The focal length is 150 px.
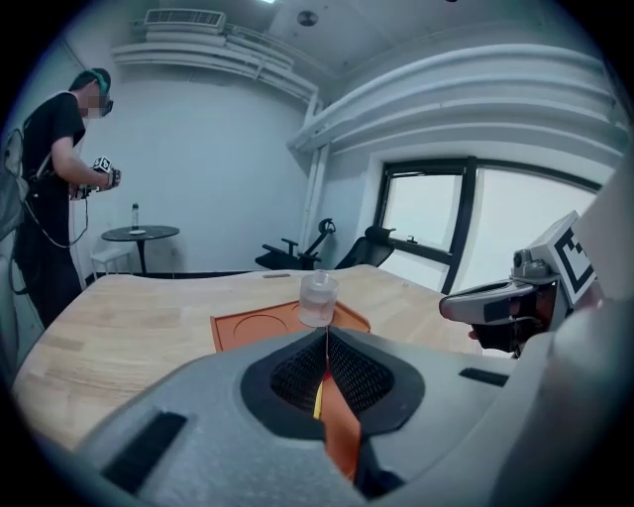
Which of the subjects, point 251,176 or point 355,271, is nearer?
point 355,271

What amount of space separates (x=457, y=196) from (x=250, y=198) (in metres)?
2.306

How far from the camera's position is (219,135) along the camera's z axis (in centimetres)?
135.0

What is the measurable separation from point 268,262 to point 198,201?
1191 millimetres

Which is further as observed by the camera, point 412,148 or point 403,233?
point 403,233

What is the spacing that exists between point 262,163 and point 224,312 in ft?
6.783

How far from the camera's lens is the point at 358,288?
1.981 feet

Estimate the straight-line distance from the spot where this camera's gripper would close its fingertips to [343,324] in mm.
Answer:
173

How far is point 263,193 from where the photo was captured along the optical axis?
189.9 cm

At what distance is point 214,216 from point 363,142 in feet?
6.545

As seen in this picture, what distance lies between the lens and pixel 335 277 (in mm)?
677

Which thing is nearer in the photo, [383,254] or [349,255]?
[383,254]

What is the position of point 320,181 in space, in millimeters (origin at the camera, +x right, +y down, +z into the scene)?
(-17, -911, 1786)

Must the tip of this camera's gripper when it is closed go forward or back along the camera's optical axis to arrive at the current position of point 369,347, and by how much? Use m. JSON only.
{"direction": "back", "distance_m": 0.037}

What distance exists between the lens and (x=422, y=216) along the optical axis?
128.9 centimetres

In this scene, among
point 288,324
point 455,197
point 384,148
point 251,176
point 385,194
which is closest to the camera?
point 288,324

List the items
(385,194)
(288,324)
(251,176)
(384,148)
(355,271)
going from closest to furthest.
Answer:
1. (288,324)
2. (355,271)
3. (384,148)
4. (385,194)
5. (251,176)

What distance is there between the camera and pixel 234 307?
1.139ft

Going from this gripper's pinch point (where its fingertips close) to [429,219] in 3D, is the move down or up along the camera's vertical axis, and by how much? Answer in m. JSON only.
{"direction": "up", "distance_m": 0.382}

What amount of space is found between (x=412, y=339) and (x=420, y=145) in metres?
1.443

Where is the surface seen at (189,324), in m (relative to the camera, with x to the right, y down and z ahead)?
(-0.286, 0.153, 0.245)

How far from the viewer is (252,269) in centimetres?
210.4

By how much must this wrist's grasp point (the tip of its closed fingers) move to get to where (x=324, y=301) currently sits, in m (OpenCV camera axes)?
(-0.004, 0.022, 0.120)

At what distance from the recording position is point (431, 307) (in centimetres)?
51.1

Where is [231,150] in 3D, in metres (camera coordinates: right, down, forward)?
(-1.137, -1.307, 1.498)

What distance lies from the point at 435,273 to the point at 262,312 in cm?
146.6

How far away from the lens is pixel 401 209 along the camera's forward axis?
146.3cm
